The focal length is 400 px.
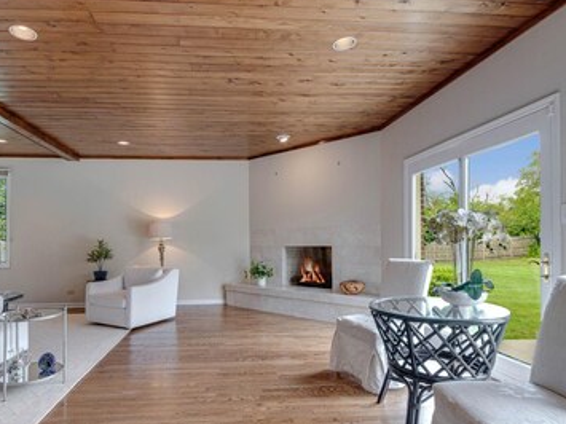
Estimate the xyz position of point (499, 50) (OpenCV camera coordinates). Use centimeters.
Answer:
(161, -121, 335)

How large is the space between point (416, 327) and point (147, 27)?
259 centimetres

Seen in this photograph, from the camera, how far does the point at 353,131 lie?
5.60 meters

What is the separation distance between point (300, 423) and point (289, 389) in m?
0.53

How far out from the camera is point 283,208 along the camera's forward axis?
6.50 metres

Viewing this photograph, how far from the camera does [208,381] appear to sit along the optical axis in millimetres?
2991

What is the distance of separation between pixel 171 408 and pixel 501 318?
2016 millimetres

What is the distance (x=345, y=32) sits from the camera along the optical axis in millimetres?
3032

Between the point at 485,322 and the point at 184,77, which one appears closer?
the point at 485,322

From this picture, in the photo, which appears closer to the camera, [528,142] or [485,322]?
[485,322]

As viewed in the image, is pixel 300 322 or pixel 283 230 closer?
pixel 300 322

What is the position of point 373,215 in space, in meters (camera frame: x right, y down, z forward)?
(1.13, 0.07, 5.37)

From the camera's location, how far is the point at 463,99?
3.80 metres

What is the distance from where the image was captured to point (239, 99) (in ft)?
13.8

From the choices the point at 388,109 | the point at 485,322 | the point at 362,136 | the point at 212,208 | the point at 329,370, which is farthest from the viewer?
the point at 212,208

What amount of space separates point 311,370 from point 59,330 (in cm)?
309

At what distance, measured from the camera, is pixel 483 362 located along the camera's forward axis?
2.23m

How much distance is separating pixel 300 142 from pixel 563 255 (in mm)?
3928

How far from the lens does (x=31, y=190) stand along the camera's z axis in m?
6.23

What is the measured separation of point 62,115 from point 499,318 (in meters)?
4.58

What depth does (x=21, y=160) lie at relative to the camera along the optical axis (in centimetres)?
623

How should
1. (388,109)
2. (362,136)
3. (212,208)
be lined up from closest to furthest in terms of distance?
(388,109) → (362,136) → (212,208)

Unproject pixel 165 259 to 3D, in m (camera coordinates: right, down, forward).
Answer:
(-2.05, 0.82, 6.64)
